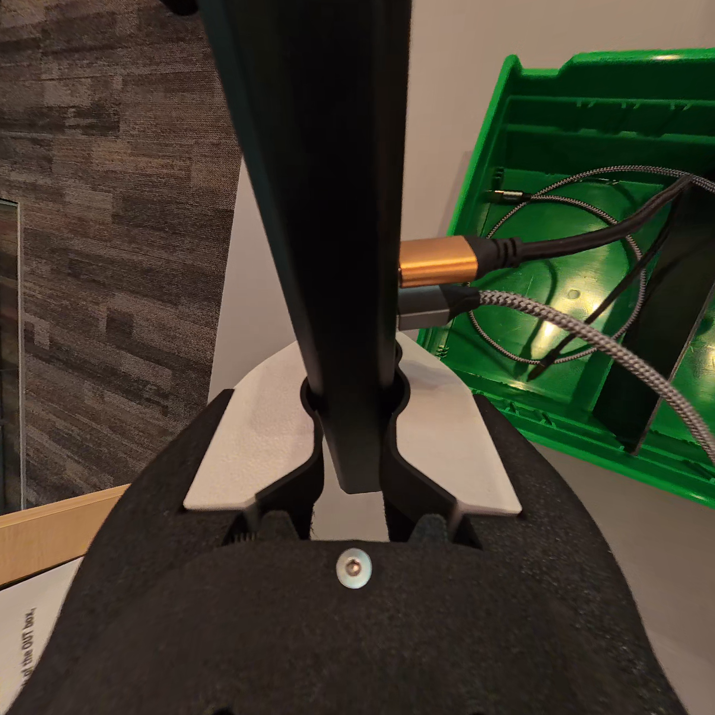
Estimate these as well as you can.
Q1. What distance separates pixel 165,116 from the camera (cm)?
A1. 128.2 cm.

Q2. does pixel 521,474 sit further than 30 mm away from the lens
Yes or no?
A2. Yes.

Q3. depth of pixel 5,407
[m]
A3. 2.058 m.

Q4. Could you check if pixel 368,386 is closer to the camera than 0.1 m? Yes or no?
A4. Yes.

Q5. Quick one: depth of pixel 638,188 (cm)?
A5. 23.4 cm.

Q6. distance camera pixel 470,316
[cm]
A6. 27.8 cm.

